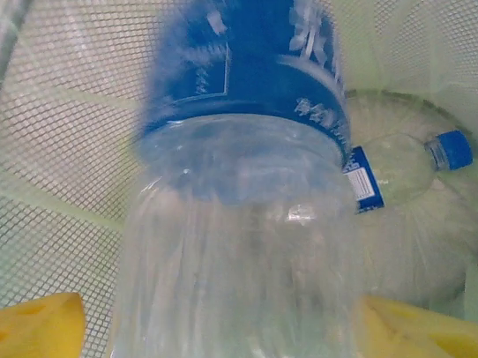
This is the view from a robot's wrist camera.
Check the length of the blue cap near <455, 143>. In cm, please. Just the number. 2.9
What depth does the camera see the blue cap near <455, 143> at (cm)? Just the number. 27.1
